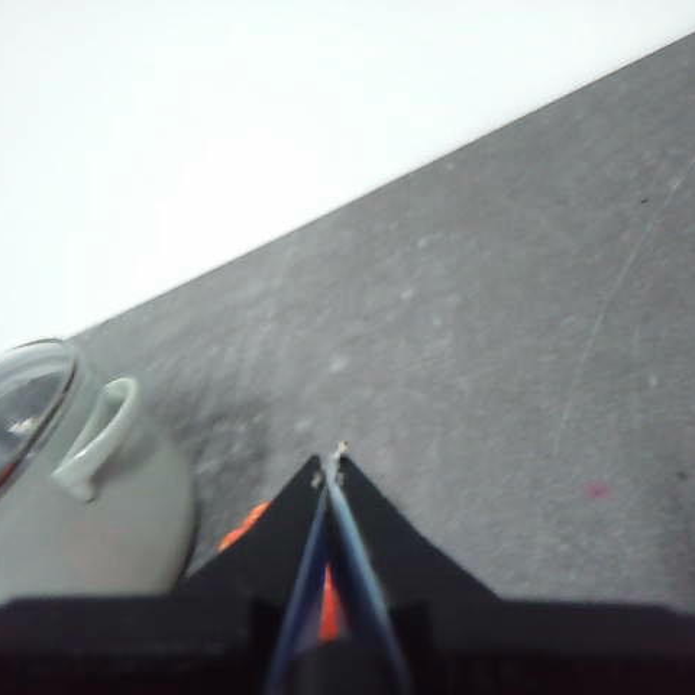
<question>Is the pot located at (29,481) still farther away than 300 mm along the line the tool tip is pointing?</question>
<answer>no</answer>
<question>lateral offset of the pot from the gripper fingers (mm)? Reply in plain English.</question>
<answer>The off-center distance of the pot from the gripper centerline is 146 mm left.</answer>
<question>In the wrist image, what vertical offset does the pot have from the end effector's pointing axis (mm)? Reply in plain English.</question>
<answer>The TCP, moving up or down in the tool frame to center on the pot, needs to go 106 mm down.</answer>
